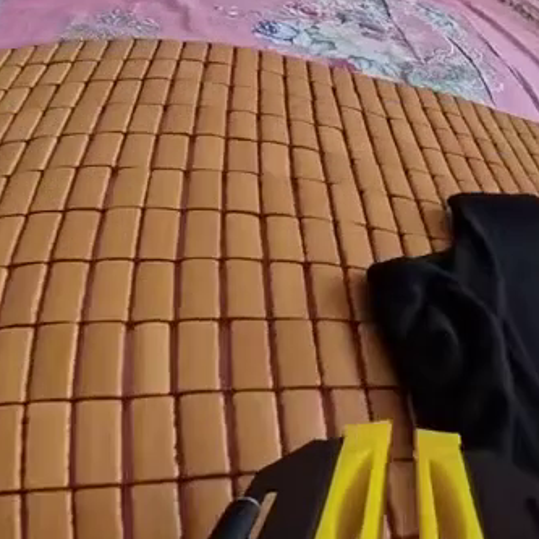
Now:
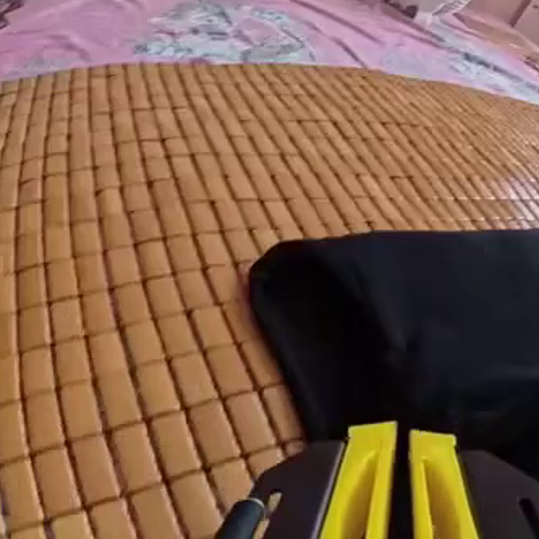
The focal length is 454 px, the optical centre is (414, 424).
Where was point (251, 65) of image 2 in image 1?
[412, 89]
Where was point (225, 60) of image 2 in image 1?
[378, 73]
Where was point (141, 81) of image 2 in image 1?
[256, 77]
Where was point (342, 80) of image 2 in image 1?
[525, 142]
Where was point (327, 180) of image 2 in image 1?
hidden
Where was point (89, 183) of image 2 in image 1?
[127, 294]
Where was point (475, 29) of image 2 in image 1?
out of view
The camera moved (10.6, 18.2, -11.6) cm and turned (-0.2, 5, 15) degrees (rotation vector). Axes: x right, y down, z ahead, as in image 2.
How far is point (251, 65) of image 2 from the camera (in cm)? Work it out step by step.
Match in image 1: (412, 89)
Lens distortion: too large to triangulate
Estimated depth ~ 50.4 cm
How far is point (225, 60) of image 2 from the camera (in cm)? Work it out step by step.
Match in image 1: (378, 73)
Lens distortion: too large to triangulate
Estimated depth ~ 49.3 cm
